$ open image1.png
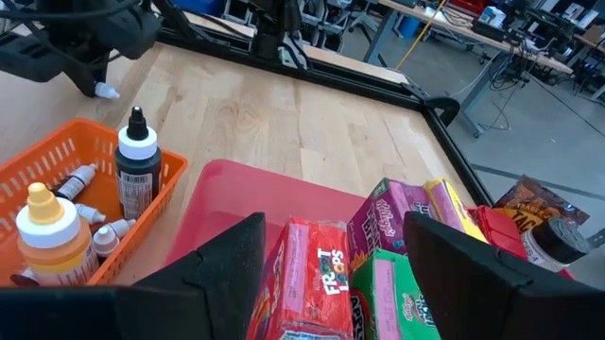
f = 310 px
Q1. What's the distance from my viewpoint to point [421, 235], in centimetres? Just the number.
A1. 9.1

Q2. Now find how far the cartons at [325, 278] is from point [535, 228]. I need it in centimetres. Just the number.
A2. 28.6

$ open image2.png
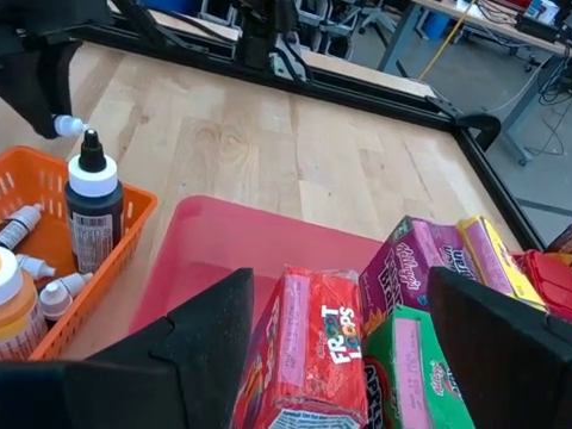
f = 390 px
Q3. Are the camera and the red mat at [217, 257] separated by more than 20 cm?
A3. Yes

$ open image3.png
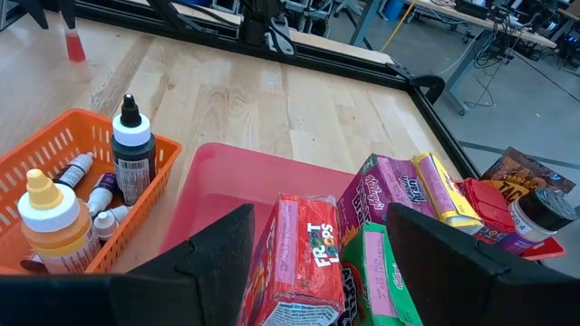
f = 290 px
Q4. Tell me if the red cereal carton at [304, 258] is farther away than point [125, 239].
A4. No

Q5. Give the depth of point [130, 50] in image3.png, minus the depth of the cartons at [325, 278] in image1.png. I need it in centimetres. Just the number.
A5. 30.1

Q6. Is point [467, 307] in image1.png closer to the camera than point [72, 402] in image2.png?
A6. No

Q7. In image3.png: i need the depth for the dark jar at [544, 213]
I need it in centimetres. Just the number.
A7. 29.8

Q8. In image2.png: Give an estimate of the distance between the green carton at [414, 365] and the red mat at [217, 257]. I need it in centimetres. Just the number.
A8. 19.9

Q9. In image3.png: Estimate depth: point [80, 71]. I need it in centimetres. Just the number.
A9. 40.5

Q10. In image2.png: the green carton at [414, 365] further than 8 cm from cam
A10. Yes

